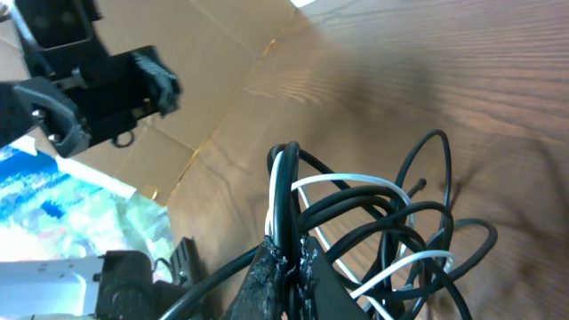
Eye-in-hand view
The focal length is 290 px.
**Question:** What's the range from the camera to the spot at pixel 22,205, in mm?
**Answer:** Looks like 818 millimeters.

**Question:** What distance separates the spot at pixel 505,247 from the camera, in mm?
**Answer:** It's 216 millimeters away.

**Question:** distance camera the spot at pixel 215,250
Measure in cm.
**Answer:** I'd estimate 55.2 centimeters.

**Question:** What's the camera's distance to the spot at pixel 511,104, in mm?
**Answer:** Close to 266 millimeters.

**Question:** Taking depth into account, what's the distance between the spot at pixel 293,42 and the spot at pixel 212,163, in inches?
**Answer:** Roughly 16.4 inches in a straight line.

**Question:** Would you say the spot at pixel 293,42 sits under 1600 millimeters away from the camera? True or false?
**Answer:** True.

